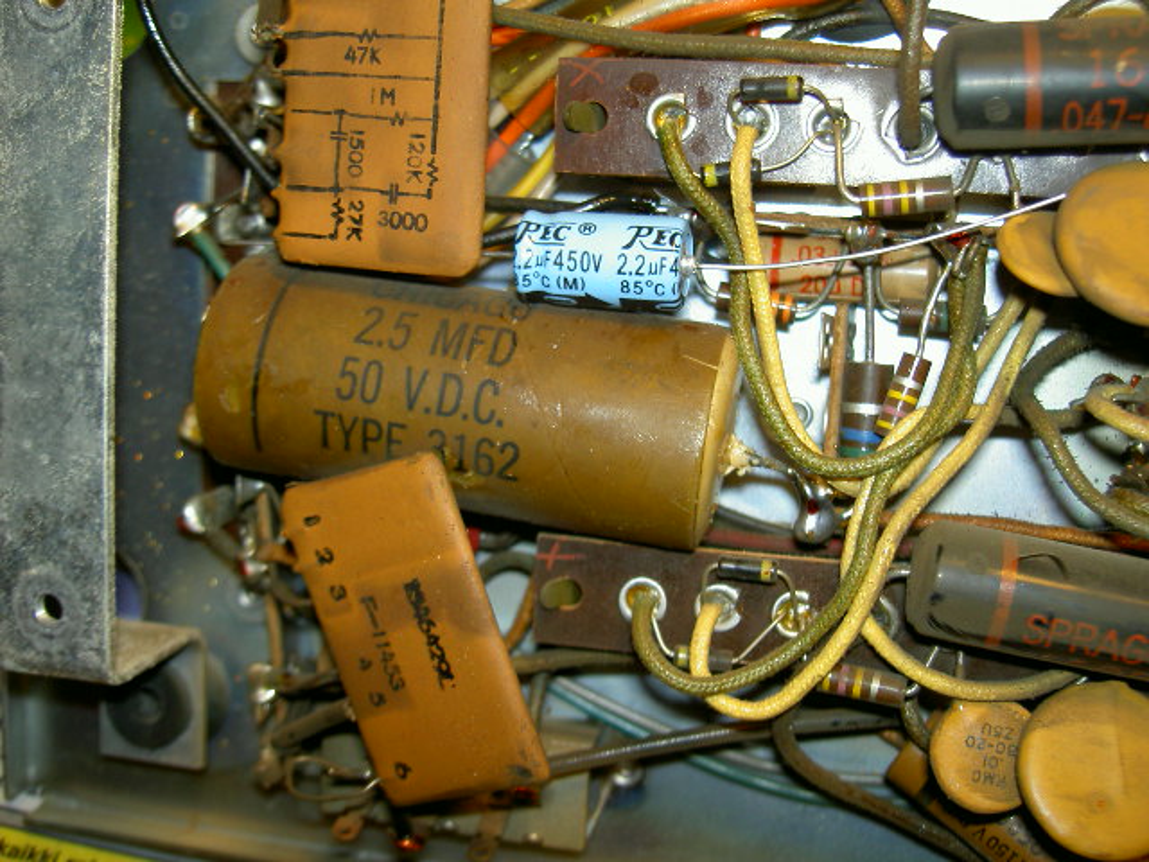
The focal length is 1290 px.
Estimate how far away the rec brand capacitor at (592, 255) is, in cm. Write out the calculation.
Opposite edges: (512, 255), (694, 260)
Real span: about 2.0 cm
Span in the image = sqrt((694 - 512)^2 + (260 - 255)^2) = 182 px
Distance from the camera = focal length * real span / span in the image = 1290 * 2.0 / 182 = 14.2 cm
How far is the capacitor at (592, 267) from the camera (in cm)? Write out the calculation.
Opposite edges: (512, 256), (690, 264)
Real span: about 2.0 cm
Span in the image = sqrt((690 - 512)^2 + (264 - 256)^2) = 178 px
Distance from the camera = focal length * real span / span in the image = 1290 * 2.0 / 178 = 14.5 cm
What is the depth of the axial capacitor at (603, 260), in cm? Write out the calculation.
Opposite edges: (513, 252), (693, 260)
Real span: about 2.0 cm
Span in the image = sqrt((693 - 513)^2 + (260 - 252)^2) = 180 px
Distance from the camera = focal length * real span / span in the image = 1290 * 2.0 / 180 = 14.3 cm
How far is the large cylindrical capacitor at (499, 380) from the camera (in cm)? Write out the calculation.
Opposite edges: (196, 348), (732, 440)
Real span: about 6.3 cm
Span in the image = sqrt((732 - 196)^2 + (440 - 348)^2) = 544 px
Distance from the camera = focal length * real span / span in the image = 1290 * 6.3 / 544 = 14.9 cm
